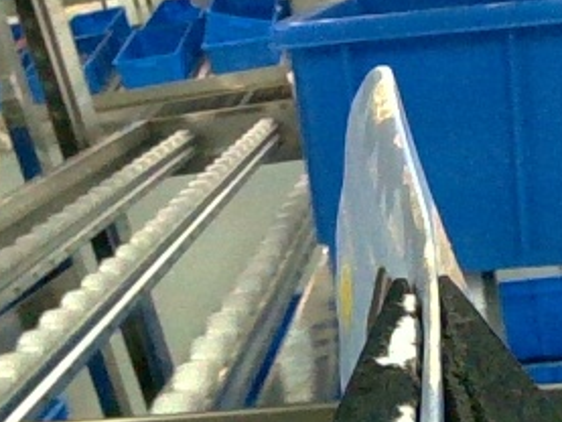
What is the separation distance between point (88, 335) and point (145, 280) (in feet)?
0.354

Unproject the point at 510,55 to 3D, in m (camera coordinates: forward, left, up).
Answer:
(0.489, -0.142, 0.096)

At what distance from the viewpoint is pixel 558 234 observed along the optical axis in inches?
21.01

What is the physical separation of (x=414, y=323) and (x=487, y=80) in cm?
44.1

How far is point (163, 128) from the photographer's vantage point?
52.68 inches

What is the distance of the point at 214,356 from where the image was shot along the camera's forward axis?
1.952 ft

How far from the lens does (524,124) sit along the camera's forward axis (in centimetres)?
50.9

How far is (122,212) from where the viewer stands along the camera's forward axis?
1.104 metres

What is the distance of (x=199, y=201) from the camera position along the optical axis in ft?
3.231

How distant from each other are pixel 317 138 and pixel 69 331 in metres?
0.279

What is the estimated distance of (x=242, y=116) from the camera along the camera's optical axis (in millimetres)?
1310

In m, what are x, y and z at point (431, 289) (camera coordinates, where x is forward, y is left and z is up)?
(0.092, -0.017, -0.009)

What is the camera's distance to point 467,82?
19.87 inches

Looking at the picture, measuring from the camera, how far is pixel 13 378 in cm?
62.3

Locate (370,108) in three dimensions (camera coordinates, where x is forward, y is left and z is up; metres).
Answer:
(0.151, -0.017, 0.019)
